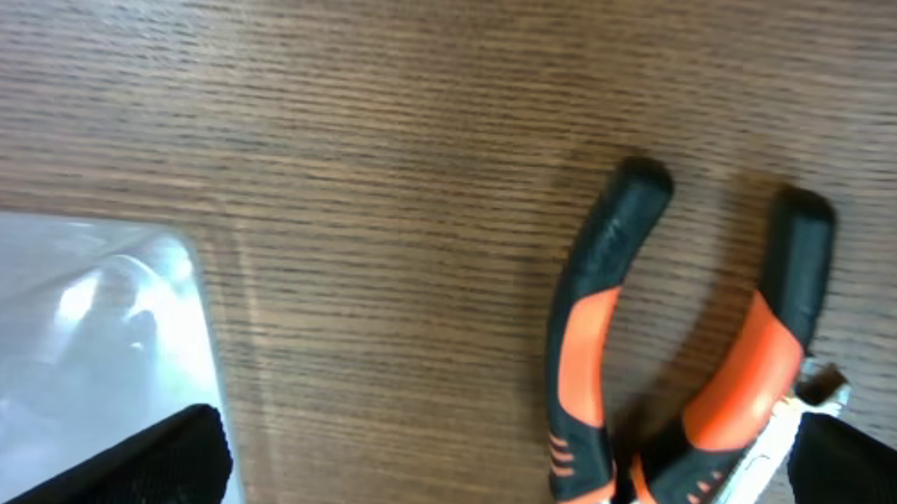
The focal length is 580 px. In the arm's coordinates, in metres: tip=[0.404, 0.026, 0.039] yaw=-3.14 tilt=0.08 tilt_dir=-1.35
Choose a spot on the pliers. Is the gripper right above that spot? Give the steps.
Pliers: at (670, 483)
Going straight down, the gripper lands at: (512, 293)
Gap right in the picture ≈ 0.041 m
Gap up in the picture ≈ -0.048 m
Picture right, in the arm's axes = (cos(yaw), sin(yaw)) = (cos(-3.14), sin(-3.14)) = (-1.000, -0.002)
Picture up, in the arm's axes = (-sin(yaw), cos(yaw)) = (0.002, -1.000)
Move = gap right · picture right + gap up · picture up = 0.041 · (-1.000, -0.002) + (-0.048) · (0.002, -1.000) = (-0.041, 0.048) m
Goal = tip + move = (0.404, 0.026) + (-0.041, 0.048) = (0.363, 0.074) m
Length of the move = √((-0.041)² + 0.048²) = 0.063 m
Lined up (within 0.02 m)? 0.063 ≥ 0.02, so no
